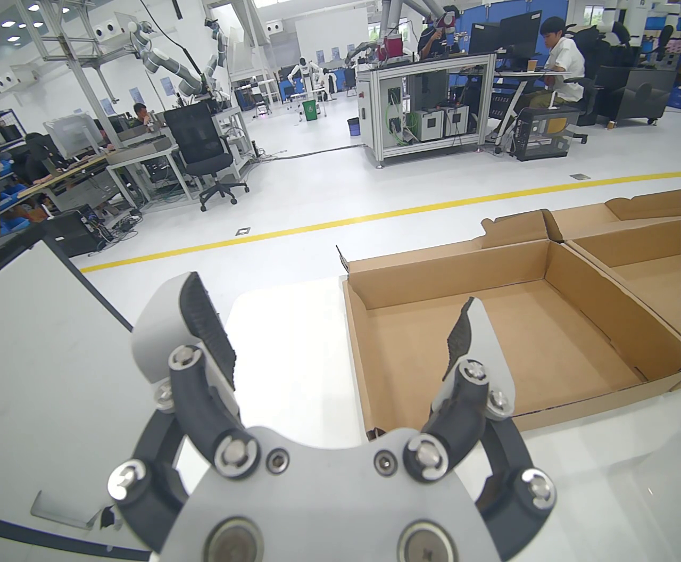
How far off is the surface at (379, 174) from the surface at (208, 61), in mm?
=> 3323 millimeters
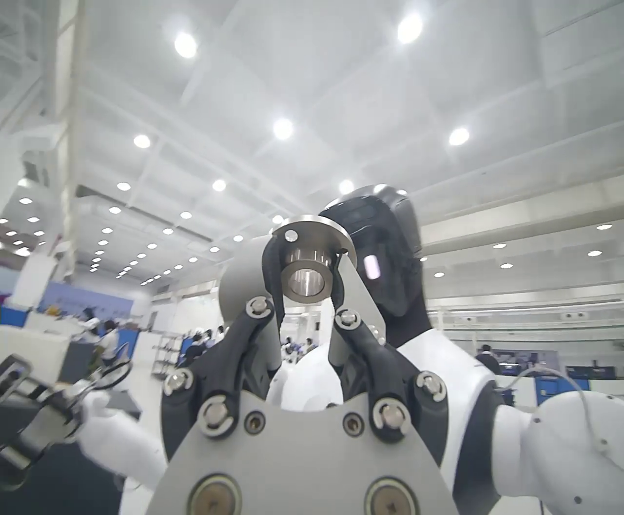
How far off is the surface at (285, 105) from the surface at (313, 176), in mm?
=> 1188 millimeters
